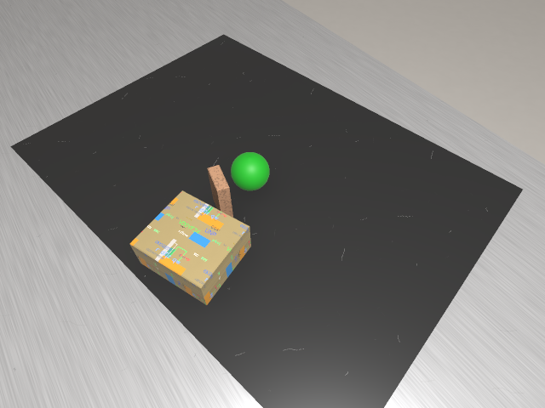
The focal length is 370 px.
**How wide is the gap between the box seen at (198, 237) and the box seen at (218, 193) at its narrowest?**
~0.3 inches.

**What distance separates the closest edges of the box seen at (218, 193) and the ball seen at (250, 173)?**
~0.5 inches.

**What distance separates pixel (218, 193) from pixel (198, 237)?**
~1.7 inches.

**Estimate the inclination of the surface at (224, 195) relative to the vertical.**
~0 degrees.

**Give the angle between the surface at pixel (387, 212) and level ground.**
~0 degrees.

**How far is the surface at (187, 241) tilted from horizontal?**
~0 degrees.

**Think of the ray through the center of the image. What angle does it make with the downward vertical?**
~37 degrees.

